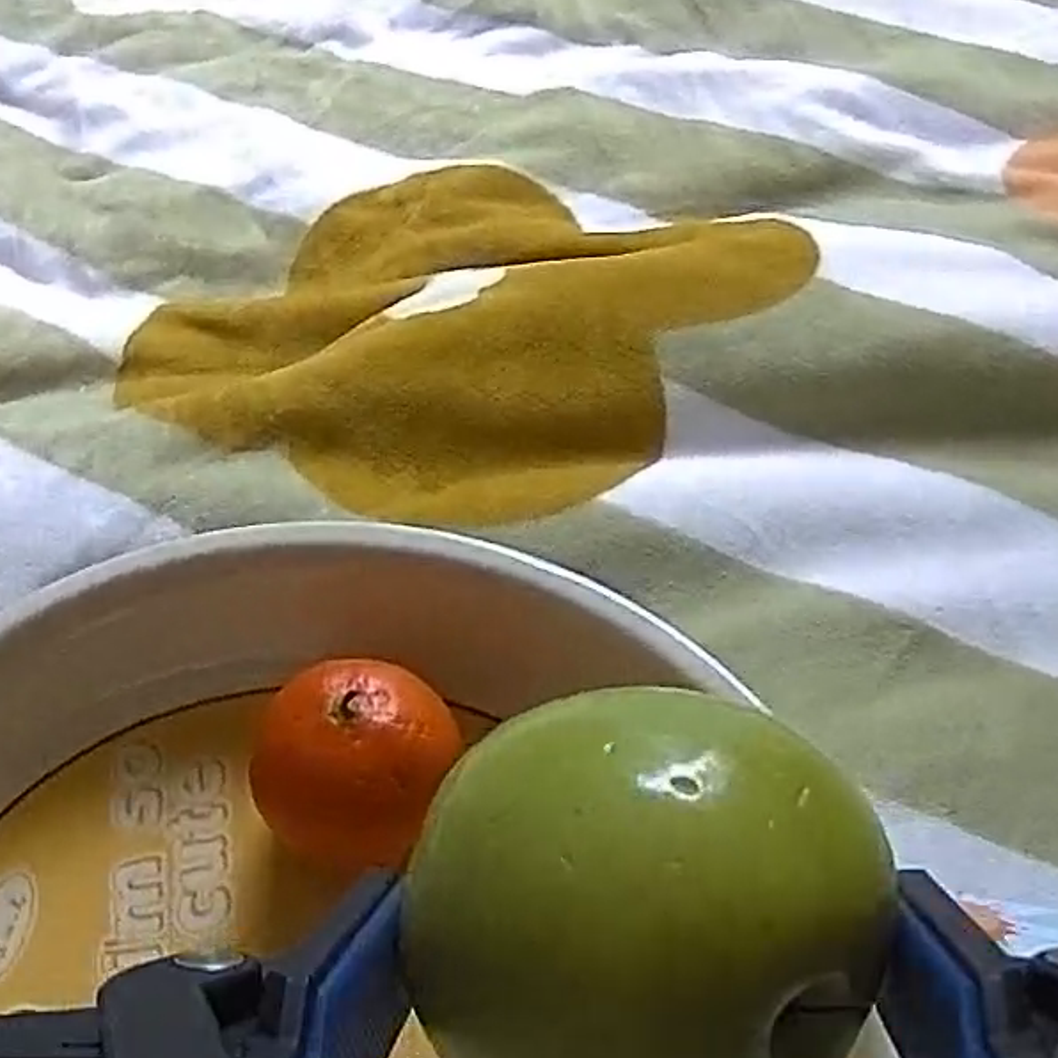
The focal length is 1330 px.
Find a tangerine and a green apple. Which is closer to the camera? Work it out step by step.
Tangerine: pixel (355, 746), depth ≈ 21.1 cm
Green apple: pixel (652, 890), depth ≈ 11.3 cm
Depths: 11.3 < 21.1
Answer: green apple
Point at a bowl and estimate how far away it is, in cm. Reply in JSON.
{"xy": [41, 819], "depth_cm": 23.1}
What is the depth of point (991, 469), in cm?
51.0
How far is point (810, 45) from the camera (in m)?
0.69
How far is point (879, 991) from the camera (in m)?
0.12
